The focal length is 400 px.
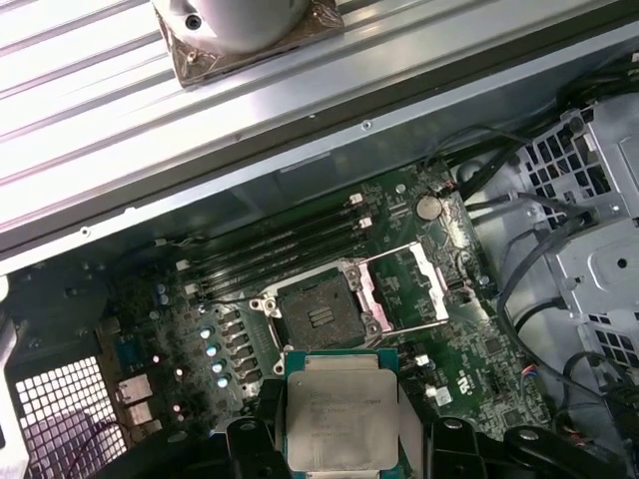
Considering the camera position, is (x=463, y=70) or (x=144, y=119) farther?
(x=144, y=119)

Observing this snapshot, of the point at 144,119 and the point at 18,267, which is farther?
the point at 144,119

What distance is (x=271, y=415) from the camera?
0.12 metres

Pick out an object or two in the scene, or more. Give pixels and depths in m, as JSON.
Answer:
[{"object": "cpu cover", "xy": [413, 284], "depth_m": 0.323}]

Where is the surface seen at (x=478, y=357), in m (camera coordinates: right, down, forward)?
(0.130, 0.092, 0.318)

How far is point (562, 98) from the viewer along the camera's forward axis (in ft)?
0.94

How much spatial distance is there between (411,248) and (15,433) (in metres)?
0.27

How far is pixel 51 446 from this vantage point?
221 mm

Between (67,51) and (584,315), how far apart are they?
1.700ft

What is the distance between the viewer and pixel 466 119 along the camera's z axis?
0.26 meters

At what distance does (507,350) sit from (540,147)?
163 millimetres

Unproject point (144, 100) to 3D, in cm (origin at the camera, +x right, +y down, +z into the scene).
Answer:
(-16.0, -13.3, 36.4)

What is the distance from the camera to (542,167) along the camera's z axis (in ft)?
1.02

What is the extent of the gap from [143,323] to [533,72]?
0.32m

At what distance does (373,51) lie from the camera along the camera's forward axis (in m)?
0.36

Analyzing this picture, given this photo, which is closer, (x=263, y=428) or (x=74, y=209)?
(x=263, y=428)

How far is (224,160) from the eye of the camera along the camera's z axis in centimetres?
18.1

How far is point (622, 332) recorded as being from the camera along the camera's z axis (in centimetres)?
29.0
